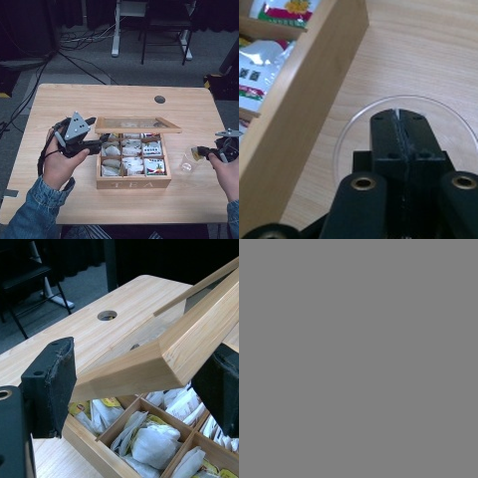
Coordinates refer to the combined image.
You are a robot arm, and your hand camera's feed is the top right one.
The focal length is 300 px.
**Question:** Depth of the spot at pixel 360,162 from the viewer (inches)? Number only.
**Answer:** 3.6

**Question:** At what distance from the camera does the spot at pixel 475,158 appear (inches)? Number only.
**Answer:** 8.9

**Question:** Say the depth of the spot at pixel 261,204. Measure in inches. Number only.
**Answer:** 7.7

**Question:** Tell me by how much the spot at pixel 301,4 is farther from the camera than the spot at pixel 406,132. Measure in inches. Number only.
**Answer:** 5.1

**Question:** How far is the spot at pixel 292,143 from me, looking through this camera (inches)? Number only.
**Answer:** 8.4

**Question:** Estimate the camera's range to the spot at pixel 294,202. Measure in inches. Number only.
**Answer:** 9.2

